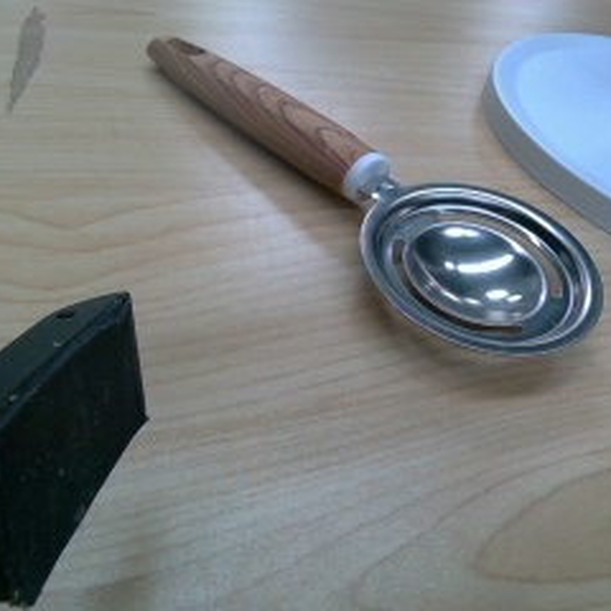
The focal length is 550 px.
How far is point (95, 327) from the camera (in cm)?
7.8
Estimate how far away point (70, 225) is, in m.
0.162
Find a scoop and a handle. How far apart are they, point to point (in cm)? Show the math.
Scoop: at (477, 266), depth ≈ 16.5 cm
Handle: at (309, 141), depth ≈ 18.4 cm
Gap across the image ≈ 6.7 cm
Depth gap = 18.4 - 16.5 = 1.9 cm
Distance = √(gap across the image² + depth gap²) = √(6.7² + 1.9²) = 7.0 cm
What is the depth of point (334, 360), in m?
0.146
